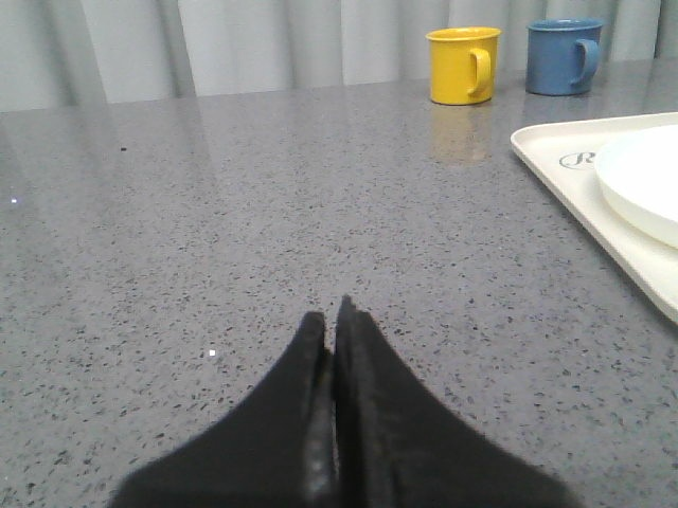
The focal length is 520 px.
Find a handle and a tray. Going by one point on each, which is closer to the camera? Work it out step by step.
Handle: pixel (591, 53), depth: about 51.0 cm
Tray: pixel (558, 150), depth: about 39.9 cm
Compare the depths: 39.9 < 51.0
Closer to the camera: tray
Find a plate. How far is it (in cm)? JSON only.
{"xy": [637, 164], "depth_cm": 34.7}
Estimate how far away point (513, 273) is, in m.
0.26
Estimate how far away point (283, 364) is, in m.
0.09
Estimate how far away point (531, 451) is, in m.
0.17
